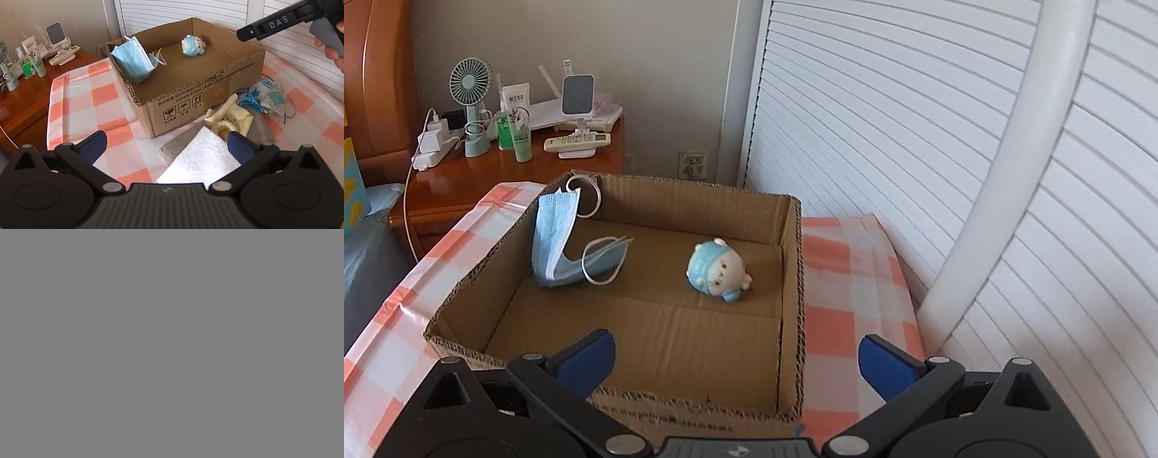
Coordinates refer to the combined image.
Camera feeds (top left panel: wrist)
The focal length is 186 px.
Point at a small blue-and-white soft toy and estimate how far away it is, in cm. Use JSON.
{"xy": [193, 45], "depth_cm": 41.1}
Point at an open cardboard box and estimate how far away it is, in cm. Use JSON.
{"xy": [189, 95], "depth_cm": 26.3}
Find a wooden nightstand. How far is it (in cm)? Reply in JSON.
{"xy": [32, 91], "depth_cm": 51.6}
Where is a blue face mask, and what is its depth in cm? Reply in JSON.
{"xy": [133, 60], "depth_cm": 34.9}
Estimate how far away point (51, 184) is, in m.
0.053
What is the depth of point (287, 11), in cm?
14.4
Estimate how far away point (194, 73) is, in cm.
37.0
